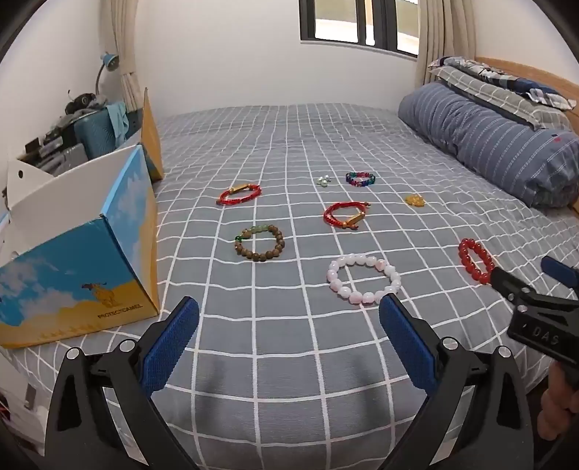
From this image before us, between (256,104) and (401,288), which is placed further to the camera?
(256,104)

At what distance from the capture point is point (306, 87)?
1.04 m

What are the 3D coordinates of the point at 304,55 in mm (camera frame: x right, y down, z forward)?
(82, -969, 930)

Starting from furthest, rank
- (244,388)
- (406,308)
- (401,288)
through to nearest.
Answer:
(401,288) → (406,308) → (244,388)

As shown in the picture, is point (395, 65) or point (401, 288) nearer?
point (401, 288)

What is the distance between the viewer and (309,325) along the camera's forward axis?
182 mm

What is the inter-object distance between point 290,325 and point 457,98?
97.7cm

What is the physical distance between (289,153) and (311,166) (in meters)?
0.12

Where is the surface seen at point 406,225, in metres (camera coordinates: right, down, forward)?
(0.167, -0.013, 0.294)

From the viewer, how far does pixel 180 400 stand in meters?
0.12

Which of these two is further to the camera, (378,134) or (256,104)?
(256,104)

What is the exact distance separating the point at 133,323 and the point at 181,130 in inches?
39.46

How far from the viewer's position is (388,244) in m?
0.26

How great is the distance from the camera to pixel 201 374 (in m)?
0.14

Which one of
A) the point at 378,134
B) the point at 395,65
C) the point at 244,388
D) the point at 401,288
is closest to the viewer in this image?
the point at 244,388

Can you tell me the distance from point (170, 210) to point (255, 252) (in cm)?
18.5

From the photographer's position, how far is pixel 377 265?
230mm

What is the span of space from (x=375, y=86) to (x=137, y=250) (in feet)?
4.49

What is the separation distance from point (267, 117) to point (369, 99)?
0.62m

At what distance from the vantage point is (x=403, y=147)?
681 mm

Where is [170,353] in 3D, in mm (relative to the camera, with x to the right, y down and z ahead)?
(-49, 49, 74)

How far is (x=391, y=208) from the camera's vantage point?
1.083ft

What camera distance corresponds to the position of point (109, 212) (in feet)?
0.41
